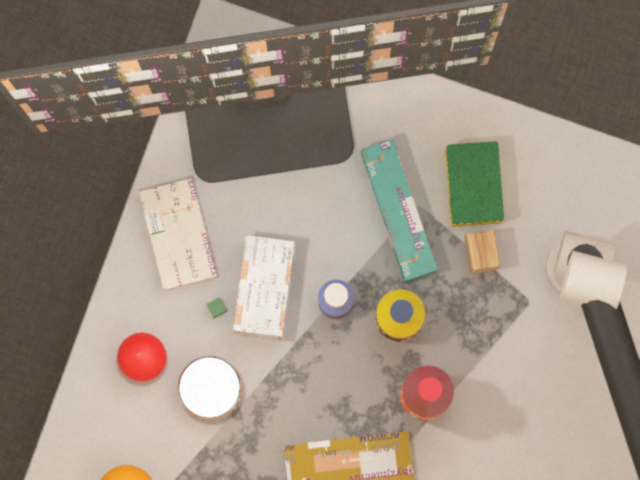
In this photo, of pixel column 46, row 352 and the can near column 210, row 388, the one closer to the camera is the can near column 210, row 388.
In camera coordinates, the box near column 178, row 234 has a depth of 296 cm.
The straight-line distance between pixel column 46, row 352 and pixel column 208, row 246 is 75 cm.
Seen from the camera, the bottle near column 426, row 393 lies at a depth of 278 cm.
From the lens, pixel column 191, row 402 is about 292 cm away.
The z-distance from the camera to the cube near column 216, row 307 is 295 cm.
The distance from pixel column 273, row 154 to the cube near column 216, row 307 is 22 cm.
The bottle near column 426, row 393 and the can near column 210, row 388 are 31 cm apart.
